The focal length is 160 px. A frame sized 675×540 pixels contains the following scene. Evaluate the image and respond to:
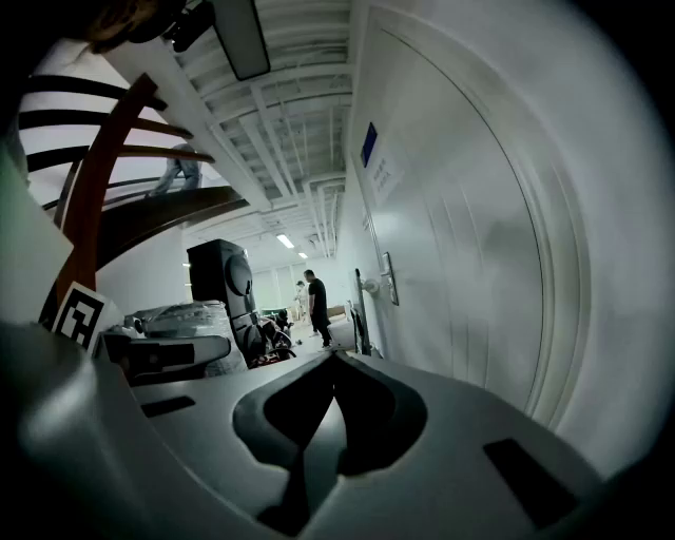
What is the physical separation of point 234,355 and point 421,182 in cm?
148.8

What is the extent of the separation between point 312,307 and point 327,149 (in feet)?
8.28

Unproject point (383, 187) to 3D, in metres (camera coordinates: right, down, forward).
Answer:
(0.257, -0.471, 0.785)

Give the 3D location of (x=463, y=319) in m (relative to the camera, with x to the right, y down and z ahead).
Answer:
(0.400, 0.142, 0.413)

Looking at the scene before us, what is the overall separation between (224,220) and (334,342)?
9.521 feet

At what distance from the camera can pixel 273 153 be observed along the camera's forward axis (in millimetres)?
1284

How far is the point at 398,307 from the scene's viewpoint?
951mm

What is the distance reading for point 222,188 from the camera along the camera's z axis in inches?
52.30

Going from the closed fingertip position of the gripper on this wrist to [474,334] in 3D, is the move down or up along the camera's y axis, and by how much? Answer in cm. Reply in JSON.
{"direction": "down", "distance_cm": 12.9}

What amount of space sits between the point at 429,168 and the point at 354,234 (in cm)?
152.2

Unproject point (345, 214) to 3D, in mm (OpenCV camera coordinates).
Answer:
(138, -877, 2272)

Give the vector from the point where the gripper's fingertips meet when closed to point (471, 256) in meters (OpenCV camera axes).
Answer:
(0.374, -0.099, 0.246)

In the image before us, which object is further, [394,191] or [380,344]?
[380,344]

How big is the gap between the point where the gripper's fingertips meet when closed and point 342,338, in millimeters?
3034

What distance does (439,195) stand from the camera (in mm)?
419

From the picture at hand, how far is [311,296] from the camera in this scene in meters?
2.94

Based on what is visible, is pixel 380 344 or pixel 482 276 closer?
pixel 482 276

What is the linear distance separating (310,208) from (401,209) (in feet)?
6.48

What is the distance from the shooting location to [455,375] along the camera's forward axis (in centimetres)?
45.3

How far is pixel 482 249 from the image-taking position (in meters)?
0.32

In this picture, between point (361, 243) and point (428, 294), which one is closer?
point (428, 294)

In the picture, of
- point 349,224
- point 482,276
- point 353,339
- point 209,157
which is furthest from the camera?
point 353,339

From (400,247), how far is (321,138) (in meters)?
1.55

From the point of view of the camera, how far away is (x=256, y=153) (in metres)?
1.40

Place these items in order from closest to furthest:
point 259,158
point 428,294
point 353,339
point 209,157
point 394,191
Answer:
point 428,294
point 394,191
point 209,157
point 259,158
point 353,339

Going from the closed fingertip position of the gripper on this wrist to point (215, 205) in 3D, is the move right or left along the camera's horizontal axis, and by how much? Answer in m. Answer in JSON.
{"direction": "left", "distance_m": 1.135}

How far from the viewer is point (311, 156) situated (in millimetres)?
1652
